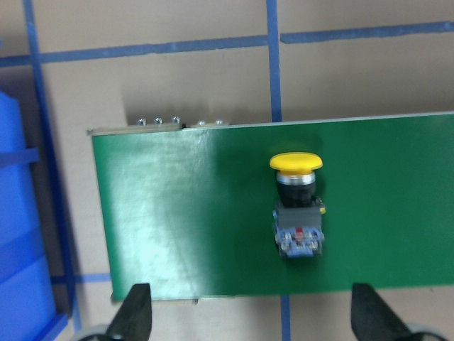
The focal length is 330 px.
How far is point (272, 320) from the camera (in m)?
0.368
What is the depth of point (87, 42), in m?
0.326
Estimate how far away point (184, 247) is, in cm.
28.5
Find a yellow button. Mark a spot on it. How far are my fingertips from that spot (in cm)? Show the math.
Where the fingertips would meet: pixel (254, 290), depth ~ 16.0 cm
Yellow button: pixel (299, 163), depth ~ 25.9 cm
Ahead = object depth - fingertip depth = 25.9 - 16.0 = 9.9 cm
Right of the fingertips ~ 4.3 cm
Down from the fingertips ~ -6.4 cm
Distance = sqrt(ahead**2 + right**2 + down**2) = sqrt(9.9**2 + 4.3**2 + (-6.4)**2) = 12.5 cm
